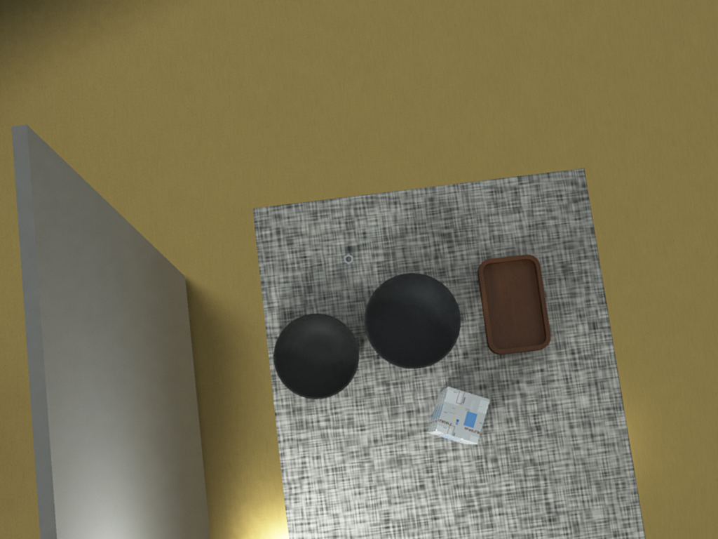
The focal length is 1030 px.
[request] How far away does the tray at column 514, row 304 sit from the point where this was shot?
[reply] The tray at column 514, row 304 lies at roughly 1.83 meters from the camera.
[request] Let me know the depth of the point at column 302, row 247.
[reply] The distance from the camera to the point at column 302, row 247 is 1.86 meters.
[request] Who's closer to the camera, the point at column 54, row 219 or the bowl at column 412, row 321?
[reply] Comparing how far the point at column 54, row 219 and the bowl at column 412, row 321 are from the camera, the nearer is the point at column 54, row 219.
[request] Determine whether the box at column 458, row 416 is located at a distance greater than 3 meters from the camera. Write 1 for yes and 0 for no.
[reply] 0
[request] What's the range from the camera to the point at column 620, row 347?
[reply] From where the picture was taken, the point at column 620, row 347 is about 2.48 meters away.
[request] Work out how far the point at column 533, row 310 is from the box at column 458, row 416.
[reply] Measured point to point, the point at column 533, row 310 and the box at column 458, row 416 are 0.32 meters apart.
